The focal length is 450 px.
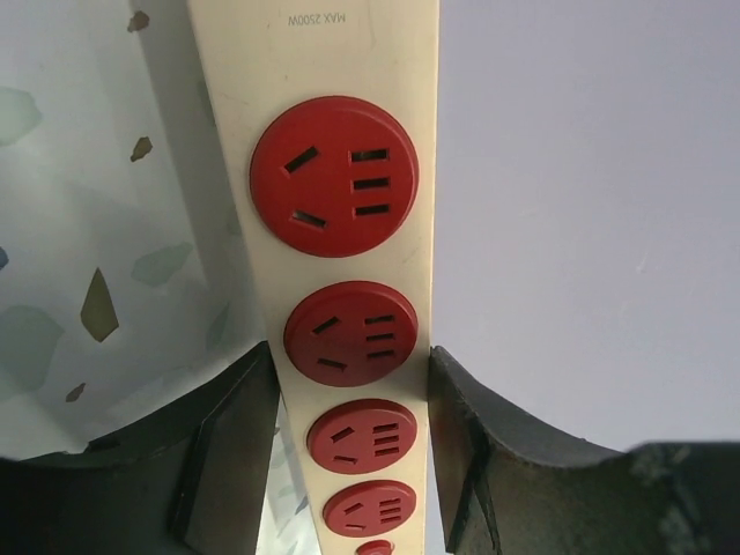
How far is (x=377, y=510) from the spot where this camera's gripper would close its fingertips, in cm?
5.7

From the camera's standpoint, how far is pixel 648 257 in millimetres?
187

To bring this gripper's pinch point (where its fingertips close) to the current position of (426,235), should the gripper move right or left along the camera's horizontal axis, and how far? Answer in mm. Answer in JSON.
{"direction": "right", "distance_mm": 20}

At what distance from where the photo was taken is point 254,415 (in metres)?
0.09

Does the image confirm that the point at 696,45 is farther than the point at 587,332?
No

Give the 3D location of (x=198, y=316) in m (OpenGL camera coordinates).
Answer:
(-0.051, -0.010, -0.127)

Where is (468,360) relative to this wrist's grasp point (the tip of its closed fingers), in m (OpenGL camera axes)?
(0.056, -0.017, -0.089)

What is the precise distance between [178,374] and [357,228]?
0.234ft

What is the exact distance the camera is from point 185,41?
9.7 cm

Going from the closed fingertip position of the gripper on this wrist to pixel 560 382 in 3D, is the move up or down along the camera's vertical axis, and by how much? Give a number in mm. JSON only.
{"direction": "down", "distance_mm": 27}

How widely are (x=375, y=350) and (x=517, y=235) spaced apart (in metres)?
0.10

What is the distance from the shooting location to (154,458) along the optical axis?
0.210 feet

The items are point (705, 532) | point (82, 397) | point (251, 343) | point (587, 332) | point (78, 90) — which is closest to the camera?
point (705, 532)

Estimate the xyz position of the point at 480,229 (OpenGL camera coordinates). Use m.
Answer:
(0.045, 0.023, -0.197)

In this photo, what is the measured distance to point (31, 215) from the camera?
0.09 meters

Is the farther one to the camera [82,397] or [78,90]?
[82,397]

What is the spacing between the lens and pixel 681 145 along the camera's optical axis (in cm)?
16.5

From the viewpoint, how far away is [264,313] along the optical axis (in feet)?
0.37

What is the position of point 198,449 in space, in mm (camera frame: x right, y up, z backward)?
(-28, -26, -71)

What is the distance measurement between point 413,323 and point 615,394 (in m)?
0.16

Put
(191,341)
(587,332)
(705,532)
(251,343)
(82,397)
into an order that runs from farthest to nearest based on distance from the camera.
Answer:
(587,332) → (251,343) → (191,341) → (82,397) → (705,532)

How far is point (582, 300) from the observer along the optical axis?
0.664ft

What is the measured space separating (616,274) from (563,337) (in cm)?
3.8

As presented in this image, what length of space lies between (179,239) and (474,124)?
0.386 feet

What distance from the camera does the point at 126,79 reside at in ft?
0.29

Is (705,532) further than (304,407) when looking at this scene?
No

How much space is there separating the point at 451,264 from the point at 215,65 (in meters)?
0.15
